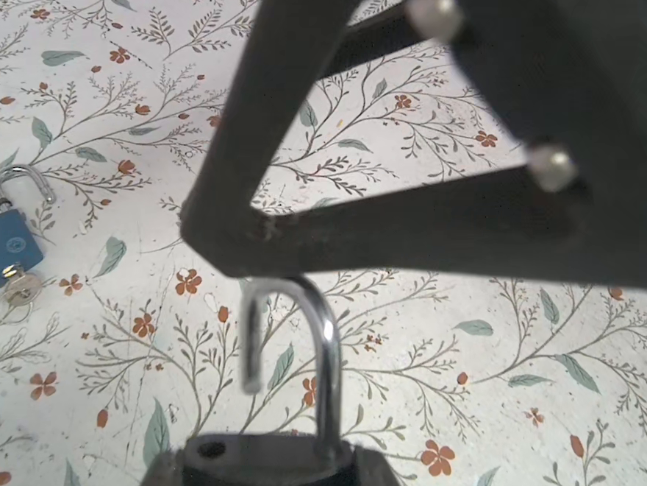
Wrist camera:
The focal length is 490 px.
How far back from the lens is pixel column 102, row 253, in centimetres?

29.5 centimetres

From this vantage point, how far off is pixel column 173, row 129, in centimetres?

35.6 centimetres

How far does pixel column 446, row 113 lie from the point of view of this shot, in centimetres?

43.8 centimetres

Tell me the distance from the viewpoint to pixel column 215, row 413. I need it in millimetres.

270 millimetres

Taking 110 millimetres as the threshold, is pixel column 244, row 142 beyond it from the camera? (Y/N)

N

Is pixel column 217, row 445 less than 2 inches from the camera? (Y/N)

N

